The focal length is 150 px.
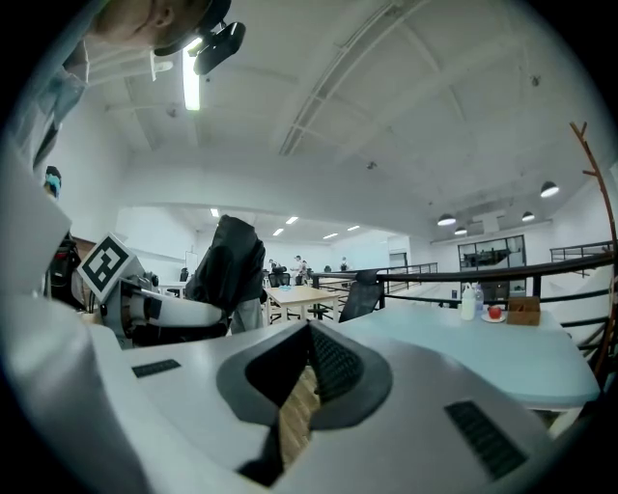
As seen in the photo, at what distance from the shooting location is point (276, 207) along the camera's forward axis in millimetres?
2550

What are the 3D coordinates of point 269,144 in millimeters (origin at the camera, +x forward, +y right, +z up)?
(2390, -803, 2009)

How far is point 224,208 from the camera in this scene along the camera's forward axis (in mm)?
2241

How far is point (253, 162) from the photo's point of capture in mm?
2391

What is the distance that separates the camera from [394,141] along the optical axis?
2360mm

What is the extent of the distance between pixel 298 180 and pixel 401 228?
3.60 meters

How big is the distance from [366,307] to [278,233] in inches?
197.97

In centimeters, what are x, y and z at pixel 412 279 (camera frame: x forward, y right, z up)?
(116.9, 93.5, -28.7)

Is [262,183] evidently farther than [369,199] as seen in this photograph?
No

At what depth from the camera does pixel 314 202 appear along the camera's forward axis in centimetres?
291.0

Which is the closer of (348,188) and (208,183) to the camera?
(208,183)

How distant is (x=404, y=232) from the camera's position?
4349mm

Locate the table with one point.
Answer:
(463, 347)

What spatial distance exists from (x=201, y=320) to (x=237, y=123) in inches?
118.95

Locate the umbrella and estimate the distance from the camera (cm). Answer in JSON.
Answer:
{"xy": [227, 260], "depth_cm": 14.9}

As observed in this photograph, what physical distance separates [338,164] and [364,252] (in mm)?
3903

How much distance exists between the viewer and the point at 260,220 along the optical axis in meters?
5.53

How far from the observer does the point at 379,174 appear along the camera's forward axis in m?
3.40

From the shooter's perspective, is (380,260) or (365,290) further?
(380,260)
